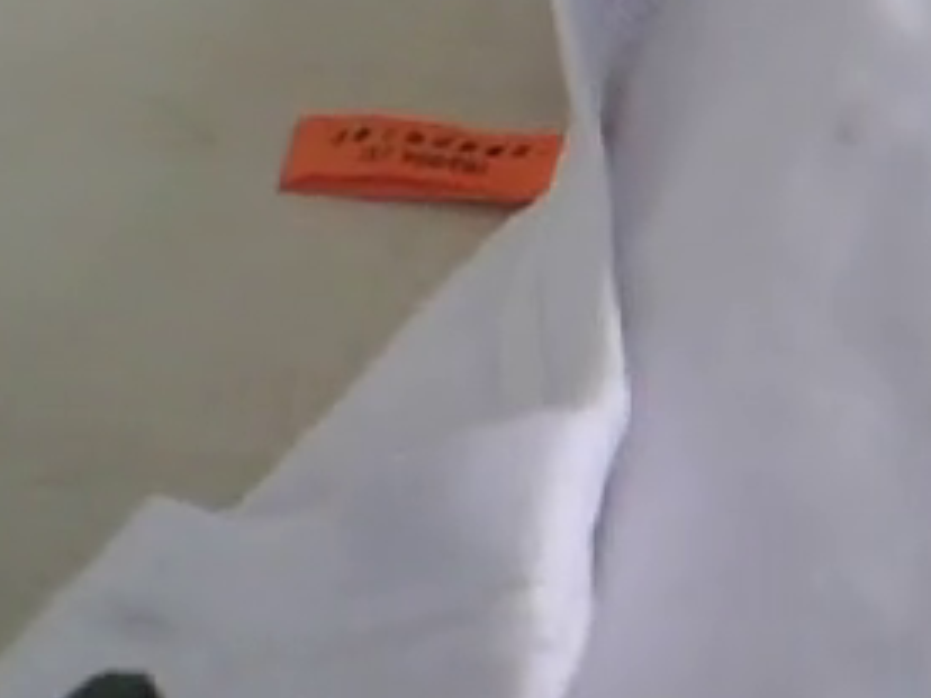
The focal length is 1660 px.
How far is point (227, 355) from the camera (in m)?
0.267
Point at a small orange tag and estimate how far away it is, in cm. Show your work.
Pixel: (345, 153)
Edges: (292, 151), (555, 164)
Size in the image = sqrt((555 - 292)^2 + (164 - 151)^2) = 263 px
Actual size: about 4.6 cm
Depth = focal length * actual size / size in the image = 1660 * 4.6 / 263 = 29.0 cm
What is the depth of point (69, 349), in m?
0.273
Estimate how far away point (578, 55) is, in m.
0.283
